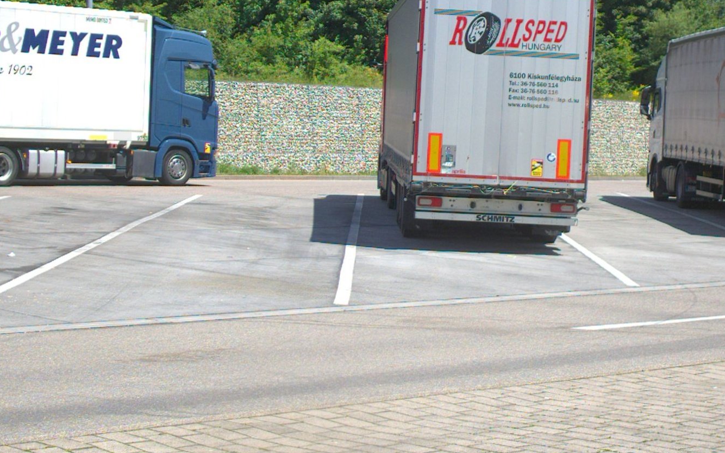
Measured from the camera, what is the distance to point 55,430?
9.94m

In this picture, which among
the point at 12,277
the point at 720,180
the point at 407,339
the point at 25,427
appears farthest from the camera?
the point at 720,180

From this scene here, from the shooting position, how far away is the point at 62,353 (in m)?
14.0

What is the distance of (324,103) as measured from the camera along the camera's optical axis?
179 feet

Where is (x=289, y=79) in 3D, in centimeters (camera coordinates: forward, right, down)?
(5513, -216, -432)

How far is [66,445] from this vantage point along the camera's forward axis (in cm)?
852

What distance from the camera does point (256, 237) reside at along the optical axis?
90.9 ft

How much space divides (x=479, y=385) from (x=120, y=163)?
31.6 metres

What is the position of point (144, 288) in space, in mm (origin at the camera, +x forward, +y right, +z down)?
(19886, -2324, 653)

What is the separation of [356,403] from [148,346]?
4020 mm

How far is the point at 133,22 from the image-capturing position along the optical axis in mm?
43004

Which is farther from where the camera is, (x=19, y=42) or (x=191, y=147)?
(x=191, y=147)

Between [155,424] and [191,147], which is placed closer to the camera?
[155,424]

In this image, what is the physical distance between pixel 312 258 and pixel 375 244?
3007 mm

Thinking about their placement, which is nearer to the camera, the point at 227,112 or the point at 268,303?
the point at 268,303

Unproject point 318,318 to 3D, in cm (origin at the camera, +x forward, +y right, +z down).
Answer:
(1748, -41, 86)

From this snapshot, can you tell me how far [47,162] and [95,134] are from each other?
155 cm

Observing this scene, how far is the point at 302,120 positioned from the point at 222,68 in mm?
9338

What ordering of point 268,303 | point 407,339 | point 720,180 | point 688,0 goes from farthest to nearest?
point 688,0 > point 720,180 > point 268,303 > point 407,339

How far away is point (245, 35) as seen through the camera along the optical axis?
2196 inches

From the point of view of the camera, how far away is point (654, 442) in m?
9.28

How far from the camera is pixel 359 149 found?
55.4 m

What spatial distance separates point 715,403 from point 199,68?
113ft
